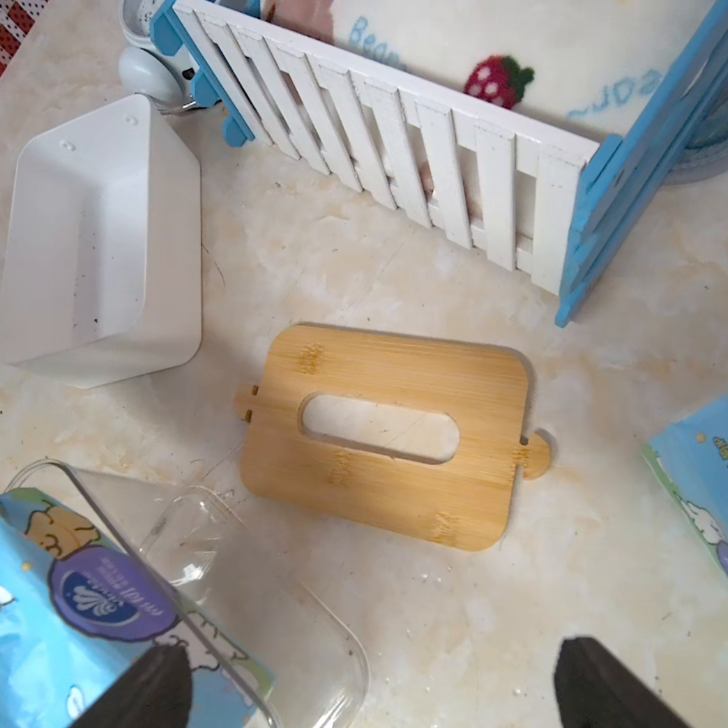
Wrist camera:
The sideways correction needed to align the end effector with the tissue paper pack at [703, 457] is 138 mm to the right.
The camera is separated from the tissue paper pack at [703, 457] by 193 mm.
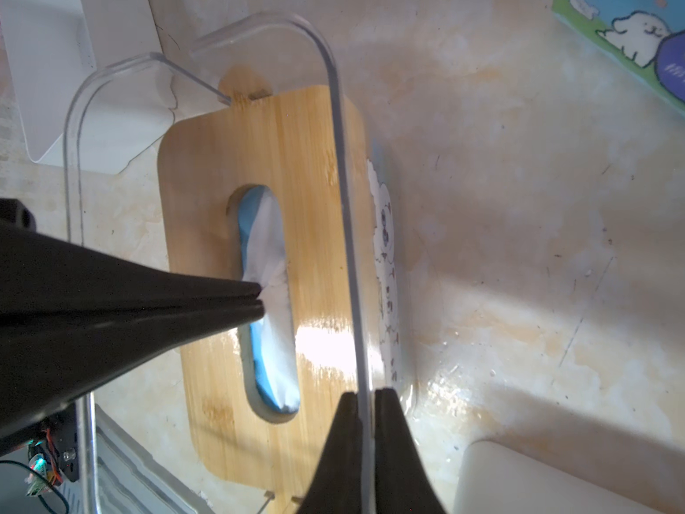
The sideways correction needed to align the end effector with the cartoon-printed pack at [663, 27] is 102 mm to the right.
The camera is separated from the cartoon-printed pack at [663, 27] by 102 mm.
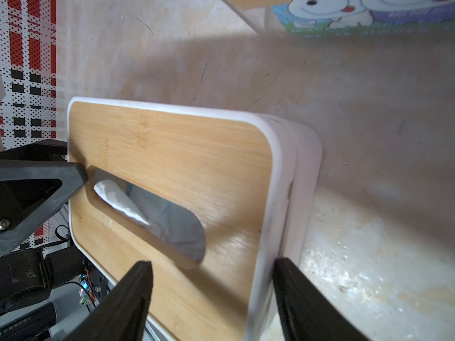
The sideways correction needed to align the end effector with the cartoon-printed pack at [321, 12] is 57 mm to the right.
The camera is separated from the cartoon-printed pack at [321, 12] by 101 mm.
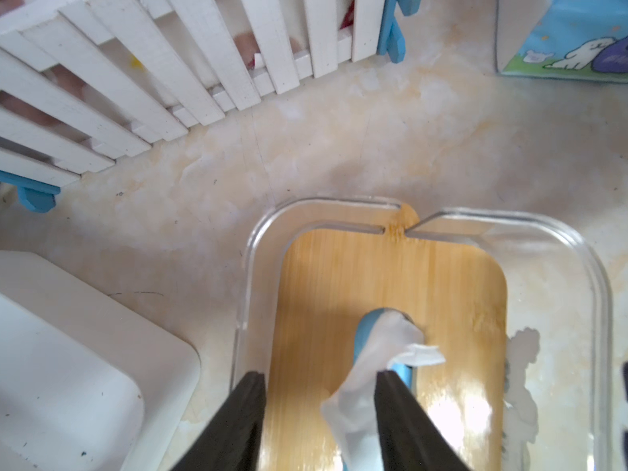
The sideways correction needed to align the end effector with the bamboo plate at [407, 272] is 42 mm to the right.
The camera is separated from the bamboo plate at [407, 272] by 126 mm.
